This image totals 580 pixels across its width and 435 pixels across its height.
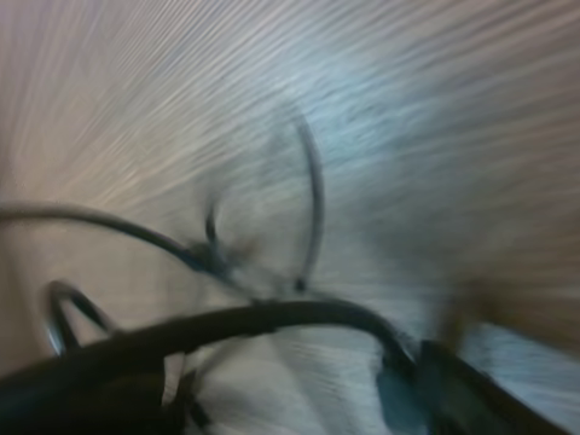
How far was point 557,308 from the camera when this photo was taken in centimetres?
8.7

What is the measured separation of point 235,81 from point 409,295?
0.324 ft

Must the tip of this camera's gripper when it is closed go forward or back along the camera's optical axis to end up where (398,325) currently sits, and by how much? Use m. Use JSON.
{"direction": "forward", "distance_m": 0.025}

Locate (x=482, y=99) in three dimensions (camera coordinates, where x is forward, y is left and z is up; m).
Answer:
(0.088, -0.044, 0.027)

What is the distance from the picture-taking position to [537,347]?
9.2cm

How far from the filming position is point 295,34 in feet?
0.40

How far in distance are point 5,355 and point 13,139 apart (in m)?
0.46

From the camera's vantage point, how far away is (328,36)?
0.11m

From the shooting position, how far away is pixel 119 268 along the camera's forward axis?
0.958ft

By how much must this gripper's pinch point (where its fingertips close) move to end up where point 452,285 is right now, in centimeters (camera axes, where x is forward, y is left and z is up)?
(0.9, -4.2, 1.6)

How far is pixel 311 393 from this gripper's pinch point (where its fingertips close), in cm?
7.5

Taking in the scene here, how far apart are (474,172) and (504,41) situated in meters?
0.03

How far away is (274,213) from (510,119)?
87 mm

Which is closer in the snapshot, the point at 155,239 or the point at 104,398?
the point at 104,398

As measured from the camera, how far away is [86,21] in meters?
0.23

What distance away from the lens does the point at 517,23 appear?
8.0 cm

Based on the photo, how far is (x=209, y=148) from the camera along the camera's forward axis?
171mm

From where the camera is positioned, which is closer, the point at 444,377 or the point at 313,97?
the point at 444,377

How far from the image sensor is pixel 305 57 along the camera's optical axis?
0.400 feet

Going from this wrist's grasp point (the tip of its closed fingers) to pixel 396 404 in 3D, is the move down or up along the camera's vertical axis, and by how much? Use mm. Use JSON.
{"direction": "down", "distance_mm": 22}

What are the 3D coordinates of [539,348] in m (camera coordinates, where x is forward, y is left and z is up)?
(0.092, -0.060, -0.031)

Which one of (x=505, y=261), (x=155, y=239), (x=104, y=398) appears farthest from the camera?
(x=155, y=239)

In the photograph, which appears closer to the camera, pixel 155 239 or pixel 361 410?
pixel 361 410

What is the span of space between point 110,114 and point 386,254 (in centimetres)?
19.7

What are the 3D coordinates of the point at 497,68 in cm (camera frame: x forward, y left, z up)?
(8.4, -4.6, 3.3)

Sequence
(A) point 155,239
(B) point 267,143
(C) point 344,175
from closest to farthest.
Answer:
(C) point 344,175
(B) point 267,143
(A) point 155,239

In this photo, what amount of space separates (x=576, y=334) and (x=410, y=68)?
7.3cm
